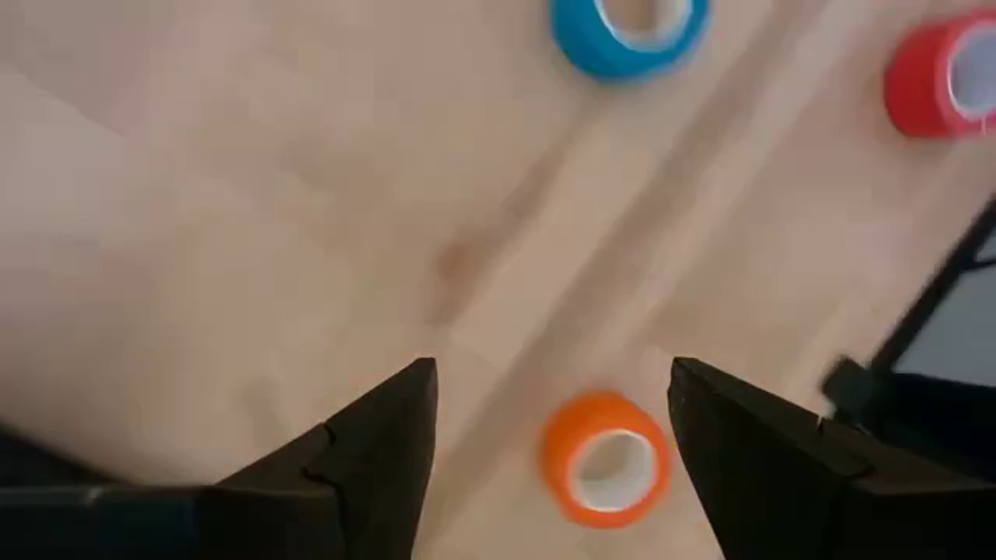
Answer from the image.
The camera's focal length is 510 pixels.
You point straight at the orange tape roll at x=606, y=458 after moving 42 mm to the right and 112 mm down.
Only counting the approach direction, the orange tape roll at x=606, y=458 is forward of the fingertip plane by 111 mm.
